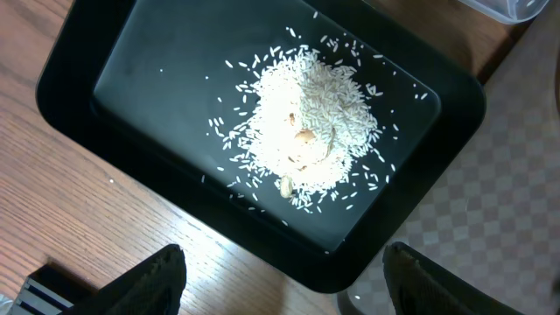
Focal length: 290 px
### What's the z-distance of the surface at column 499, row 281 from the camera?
24.4 centimetres

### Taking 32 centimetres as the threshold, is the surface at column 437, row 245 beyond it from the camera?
nope

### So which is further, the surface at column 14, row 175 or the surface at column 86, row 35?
the surface at column 14, row 175

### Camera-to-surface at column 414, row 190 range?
20.9 centimetres

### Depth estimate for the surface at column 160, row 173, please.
23.0 centimetres

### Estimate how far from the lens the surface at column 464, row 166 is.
22.8 centimetres

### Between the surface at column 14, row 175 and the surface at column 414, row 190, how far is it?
34.8 centimetres

